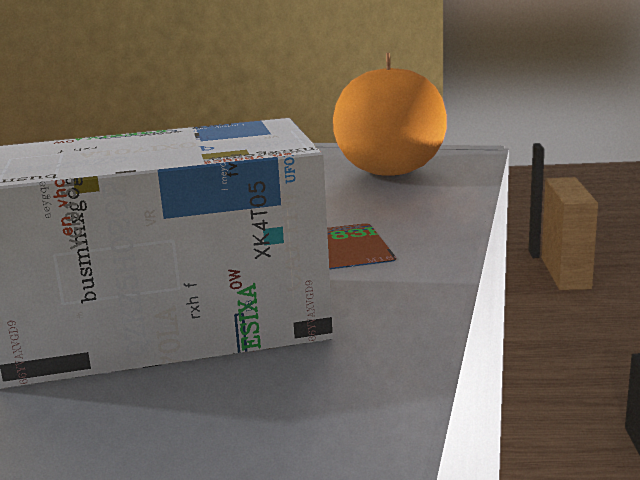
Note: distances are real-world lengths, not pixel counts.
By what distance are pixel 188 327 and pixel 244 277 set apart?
2.8 centimetres

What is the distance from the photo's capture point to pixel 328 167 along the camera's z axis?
1.788ft

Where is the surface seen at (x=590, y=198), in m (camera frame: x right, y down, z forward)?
(1.071, -0.164, 3.262)

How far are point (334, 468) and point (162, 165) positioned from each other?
0.12m

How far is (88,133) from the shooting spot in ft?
11.76

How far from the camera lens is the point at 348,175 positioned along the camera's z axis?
0.53 m

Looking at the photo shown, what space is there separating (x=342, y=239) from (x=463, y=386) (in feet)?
0.43

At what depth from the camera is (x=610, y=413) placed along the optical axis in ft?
8.25

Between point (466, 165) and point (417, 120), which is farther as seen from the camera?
point (466, 165)

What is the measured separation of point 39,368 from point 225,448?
0.08 metres

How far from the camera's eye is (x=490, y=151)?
56.2 centimetres

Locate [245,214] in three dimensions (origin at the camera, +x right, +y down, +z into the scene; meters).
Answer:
(-0.026, -0.009, 0.291)

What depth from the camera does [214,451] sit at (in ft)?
0.83

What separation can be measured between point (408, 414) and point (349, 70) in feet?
15.48

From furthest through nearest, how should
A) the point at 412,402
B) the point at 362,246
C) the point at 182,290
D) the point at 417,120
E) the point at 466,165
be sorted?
the point at 466,165
the point at 417,120
the point at 362,246
the point at 182,290
the point at 412,402

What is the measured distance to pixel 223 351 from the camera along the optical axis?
1.008ft

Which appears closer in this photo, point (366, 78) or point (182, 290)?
point (182, 290)

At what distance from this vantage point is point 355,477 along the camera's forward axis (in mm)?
236

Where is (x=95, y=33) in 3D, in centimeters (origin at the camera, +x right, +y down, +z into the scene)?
(-95.7, -88.1, 351.4)

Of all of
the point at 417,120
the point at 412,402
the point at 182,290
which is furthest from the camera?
the point at 417,120

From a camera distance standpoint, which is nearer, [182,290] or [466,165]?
[182,290]

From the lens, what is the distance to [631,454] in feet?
7.61

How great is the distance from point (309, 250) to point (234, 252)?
0.03 m
